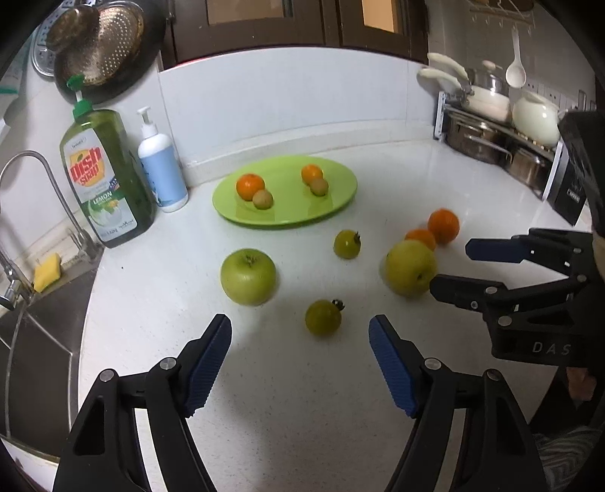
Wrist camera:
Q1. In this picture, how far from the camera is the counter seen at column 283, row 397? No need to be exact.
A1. I'd say 15 cm.

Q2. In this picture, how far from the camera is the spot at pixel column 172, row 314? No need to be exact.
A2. I'd say 20 cm.

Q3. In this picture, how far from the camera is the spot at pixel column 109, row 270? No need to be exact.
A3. I'd say 26 cm.

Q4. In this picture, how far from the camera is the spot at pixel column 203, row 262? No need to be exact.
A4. I'd say 26 cm.

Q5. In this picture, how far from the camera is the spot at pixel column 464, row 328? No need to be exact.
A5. I'd say 17 cm.

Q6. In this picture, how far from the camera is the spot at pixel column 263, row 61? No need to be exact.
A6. I'd say 32 cm.

